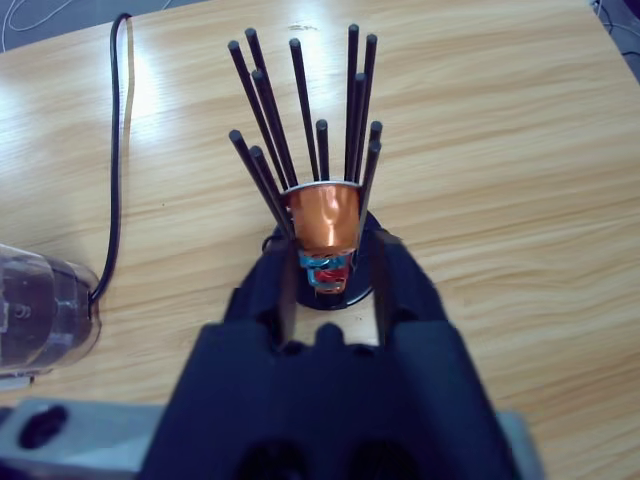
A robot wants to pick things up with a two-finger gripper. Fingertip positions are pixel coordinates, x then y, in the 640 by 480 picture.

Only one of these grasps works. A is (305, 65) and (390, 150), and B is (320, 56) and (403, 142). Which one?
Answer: B

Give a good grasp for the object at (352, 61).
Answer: [[321, 104], [393, 102]]

